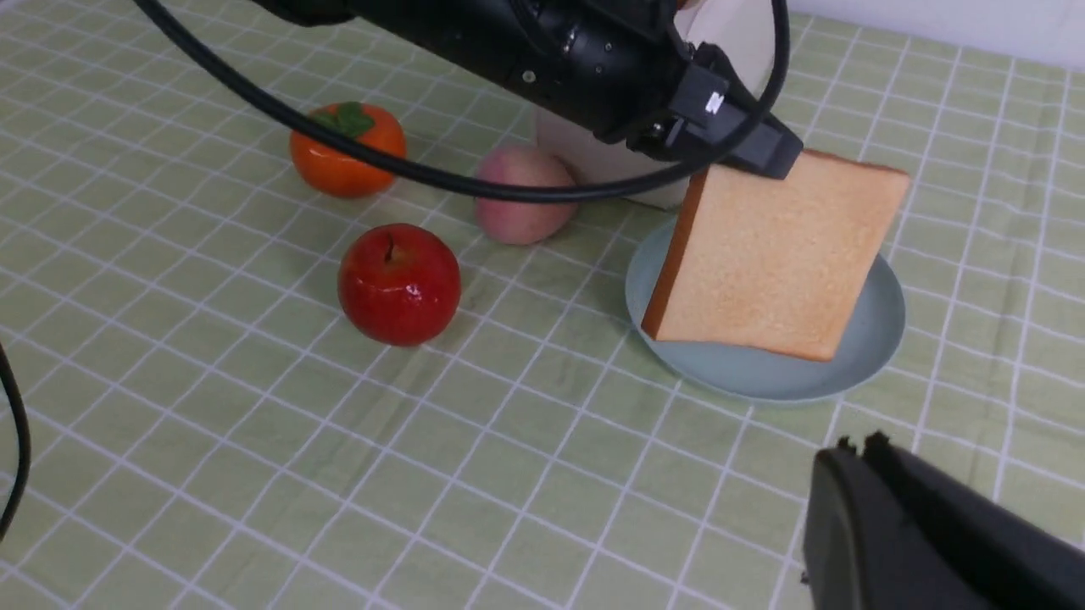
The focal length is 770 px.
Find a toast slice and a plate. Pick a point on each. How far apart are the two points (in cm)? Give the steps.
Toast slice: at (777, 238), depth: about 41.1 cm
Plate: at (751, 374), depth: about 50.5 cm
Difference in the image plane: about 8.0 cm
Depth difference = 50.5 - 41.1 = 9.4 cm
Distance = sqrt(difference in the image plane^2 + depth difference^2) = sqrt(8.0^2 + 9.4^2) = 12.3 cm
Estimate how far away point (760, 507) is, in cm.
44.5
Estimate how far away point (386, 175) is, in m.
0.62
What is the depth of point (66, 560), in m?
0.44
